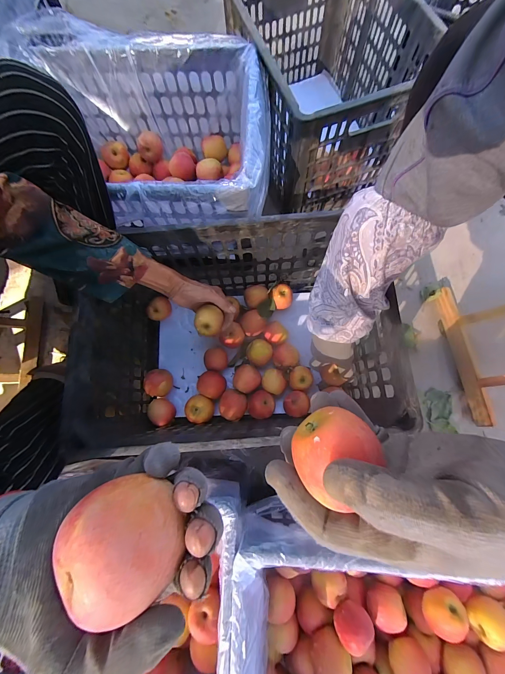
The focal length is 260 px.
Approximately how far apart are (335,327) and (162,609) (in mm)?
353

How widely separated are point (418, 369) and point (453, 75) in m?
0.586

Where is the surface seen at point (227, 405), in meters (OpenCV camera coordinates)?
(-0.053, 0.145, 0.560)

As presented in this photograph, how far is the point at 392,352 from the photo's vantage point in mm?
385

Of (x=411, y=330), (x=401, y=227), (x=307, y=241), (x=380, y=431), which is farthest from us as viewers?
(x=411, y=330)

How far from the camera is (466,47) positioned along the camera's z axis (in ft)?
0.559

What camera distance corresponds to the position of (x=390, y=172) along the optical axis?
0.826ft

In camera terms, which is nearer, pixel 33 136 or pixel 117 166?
pixel 33 136

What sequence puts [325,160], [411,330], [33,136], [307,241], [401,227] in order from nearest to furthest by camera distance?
[401,227]
[33,136]
[307,241]
[325,160]
[411,330]

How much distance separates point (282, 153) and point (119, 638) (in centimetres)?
75.2

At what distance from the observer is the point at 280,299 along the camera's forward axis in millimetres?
610

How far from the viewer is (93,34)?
20.74 inches

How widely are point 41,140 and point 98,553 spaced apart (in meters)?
0.432

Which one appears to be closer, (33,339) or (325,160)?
(325,160)

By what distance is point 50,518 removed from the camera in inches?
5.74

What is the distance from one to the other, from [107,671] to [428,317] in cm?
75.3

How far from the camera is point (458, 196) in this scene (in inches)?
8.70

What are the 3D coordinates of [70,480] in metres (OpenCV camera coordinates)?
(-0.119, 0.094, 0.172)

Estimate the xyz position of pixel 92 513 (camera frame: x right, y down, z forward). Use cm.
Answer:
(-7.7, 8.4, 12.6)

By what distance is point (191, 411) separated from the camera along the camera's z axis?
556 mm

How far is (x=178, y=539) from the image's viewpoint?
13.8cm

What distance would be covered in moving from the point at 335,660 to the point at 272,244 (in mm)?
663

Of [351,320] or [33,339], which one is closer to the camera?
[351,320]
